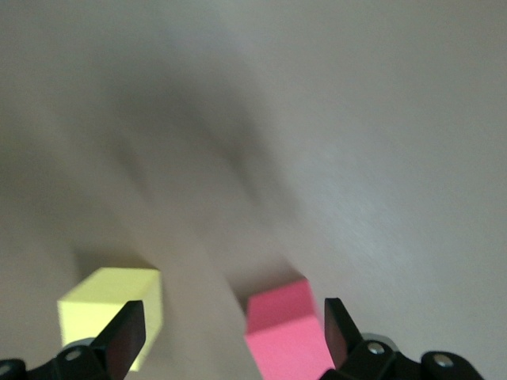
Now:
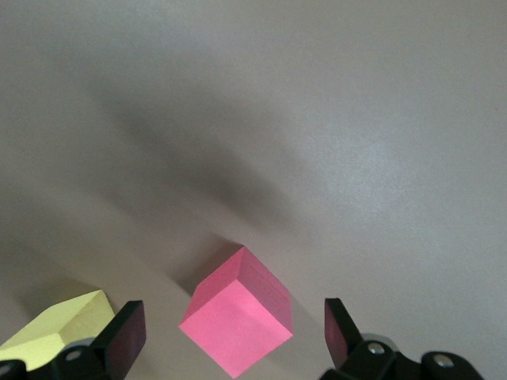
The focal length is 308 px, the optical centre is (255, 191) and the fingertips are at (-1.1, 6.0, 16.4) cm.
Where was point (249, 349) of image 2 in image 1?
[308, 373]
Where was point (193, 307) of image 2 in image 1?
[260, 323]
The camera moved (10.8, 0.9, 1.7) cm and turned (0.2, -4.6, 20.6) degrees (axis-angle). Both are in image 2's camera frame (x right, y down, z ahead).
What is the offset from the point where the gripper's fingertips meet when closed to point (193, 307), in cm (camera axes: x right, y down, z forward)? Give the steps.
Match in image 1: (260, 323)
Lens distortion: small
Corrected for the turn = (260, 323) rotated by (-0.2, 4.6, -20.6) degrees = (331, 311)
Disparity in x = 331 - 193 = 138 px
Pixels from centre = 331 - 255 = 76 px
Depth = (focal length * move right - pixels from centre * move ahead) / disparity = (308 * 10.8 - 76 * 1.7) / 138 = (3326.4 - 129.2) / 138 = 3197.2 / 138 = 23.2 cm
Right of the camera = (x - centre x) * depth / focal length = (193 - 255) * 23.2 / 308 = -4.7 cm
Down from the camera = (y - centre y) * depth / focal length = (307 - 191) * 23.2 / 308 = 8.7 cm
From the fingertips = (right, down, depth) - fingertips = (-4.7, 8.7, 23.2) - (-1.1, 6.0, 16.4) = (-3.6, 2.7, 6.8) cm
Would closing now pinch that exact spot? no
